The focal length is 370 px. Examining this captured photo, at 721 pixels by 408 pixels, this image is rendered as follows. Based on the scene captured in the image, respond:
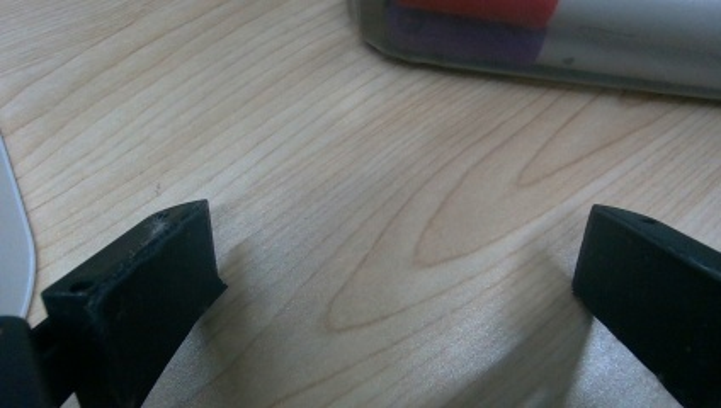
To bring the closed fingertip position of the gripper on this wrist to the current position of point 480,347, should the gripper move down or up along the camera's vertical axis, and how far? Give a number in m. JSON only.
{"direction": "down", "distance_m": 0.028}

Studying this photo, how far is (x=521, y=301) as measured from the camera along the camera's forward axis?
0.096m

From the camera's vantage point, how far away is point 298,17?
13.8 cm

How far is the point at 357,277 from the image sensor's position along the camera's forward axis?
98mm

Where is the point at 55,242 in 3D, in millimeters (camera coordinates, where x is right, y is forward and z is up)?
(-85, 102, -11)

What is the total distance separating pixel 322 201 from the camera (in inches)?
4.23

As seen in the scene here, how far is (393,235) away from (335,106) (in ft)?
0.158

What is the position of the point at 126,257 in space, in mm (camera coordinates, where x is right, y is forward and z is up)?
(-40, 63, -9)

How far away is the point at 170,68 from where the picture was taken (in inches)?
5.04

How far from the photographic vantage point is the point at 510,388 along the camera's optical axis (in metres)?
0.087

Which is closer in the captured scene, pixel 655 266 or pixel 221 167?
pixel 655 266

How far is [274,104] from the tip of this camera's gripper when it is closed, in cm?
5.6

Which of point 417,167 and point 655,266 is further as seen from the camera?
point 417,167

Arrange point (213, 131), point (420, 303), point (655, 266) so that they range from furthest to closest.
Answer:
point (213, 131) → point (420, 303) → point (655, 266)

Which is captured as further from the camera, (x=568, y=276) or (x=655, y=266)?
(x=568, y=276)

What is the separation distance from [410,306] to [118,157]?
99mm

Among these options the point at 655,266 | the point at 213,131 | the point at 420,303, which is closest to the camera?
the point at 655,266

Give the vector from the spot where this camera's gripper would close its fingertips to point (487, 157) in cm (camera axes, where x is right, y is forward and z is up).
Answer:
(2.9, 0.0, 2.2)

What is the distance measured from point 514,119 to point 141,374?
119mm

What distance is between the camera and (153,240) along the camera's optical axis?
6.8cm

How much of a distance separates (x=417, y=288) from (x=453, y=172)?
3.7cm

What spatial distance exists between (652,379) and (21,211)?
0.569 ft

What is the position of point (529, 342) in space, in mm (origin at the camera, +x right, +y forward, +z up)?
(42, 91, -34)

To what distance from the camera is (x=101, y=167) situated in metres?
0.112

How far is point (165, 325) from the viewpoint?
2.73 inches

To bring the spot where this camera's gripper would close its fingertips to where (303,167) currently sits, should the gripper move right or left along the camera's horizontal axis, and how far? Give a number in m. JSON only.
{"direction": "left", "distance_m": 0.027}

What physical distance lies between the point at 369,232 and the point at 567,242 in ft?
0.181
